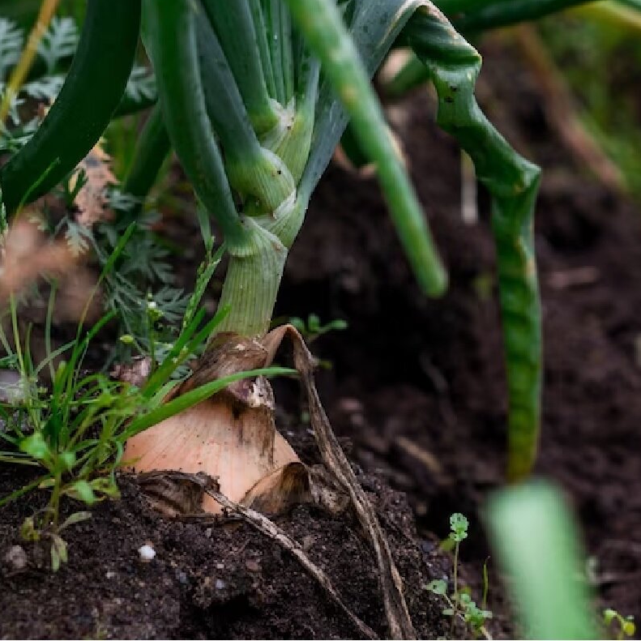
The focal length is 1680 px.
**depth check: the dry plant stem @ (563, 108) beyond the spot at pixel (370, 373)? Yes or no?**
Yes

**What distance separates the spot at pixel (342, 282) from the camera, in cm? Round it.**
I'd say 80 cm.

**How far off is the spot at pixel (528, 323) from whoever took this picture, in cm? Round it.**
Somewhere near 67 cm.

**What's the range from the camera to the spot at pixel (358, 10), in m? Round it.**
Somewhere near 0.57 m.

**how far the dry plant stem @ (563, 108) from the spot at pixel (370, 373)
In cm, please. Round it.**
Looks like 38 cm.

